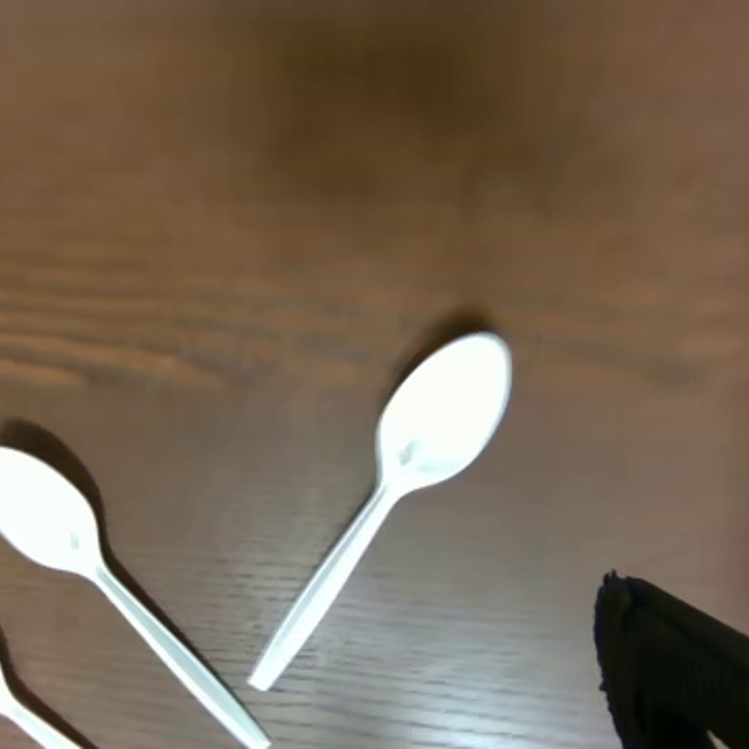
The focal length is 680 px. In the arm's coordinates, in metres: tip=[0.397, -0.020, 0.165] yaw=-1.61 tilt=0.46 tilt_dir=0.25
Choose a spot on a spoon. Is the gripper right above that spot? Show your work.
Spoon: pixel (442, 412)
Going straight down, the gripper lands at: (343, 454)
Gap right in the picture ≈ 0.037 m
Gap up in the picture ≈ 0.017 m
Picture right, in the arm's axes = (cos(yaw), sin(yaw)) = (cos(-1.61), sin(-1.61)) = (-0.039, -0.999)
Picture up, in the arm's axes = (-sin(yaw), cos(yaw)) = (0.999, -0.039)
Move = gap right × picture right + gap up × picture up = 0.037 × (-0.039, -0.999) + 0.017 × (0.999, -0.039) = (0.016, -0.038) m
Goal = tip + move = (0.397, -0.020) + (0.016, -0.038) = (0.413, -0.058) m
Distance to move = √(0.016² + (-0.038)²) = 0.041 m
Lined up (within 0.02 m)? 0.041 ≥ 0.02, so no
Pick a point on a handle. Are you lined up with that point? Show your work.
Handle: pixel (317, 596)
Going straight down, the gripper lands at: (343, 454)
Gap right in the picture ≈ -0.010 m
Gap up in the picture ≈ -0.057 m
Picture right, in the arm's axes = (cos(yaw), sin(yaw)) = (cos(-1.61), sin(-1.61)) = (-0.039, -0.999)
Picture up, in the arm's axes = (-sin(yaw), cos(yaw)) = (0.999, -0.039)
Move = gap right × picture right + gap up × picture up = -0.010 × (-0.039, -0.999) + (-0.057) × (0.999, -0.039) = (-0.057, 0.012) m
Goal = tip + move = (0.397, -0.020) + (-0.057, 0.012) = (0.340, -0.008) m
Distance to move = √((-0.057)² + 0.012²) = 0.058 m
Lined up (within 0.02 m)? 0.058 ≥ 0.02, so no
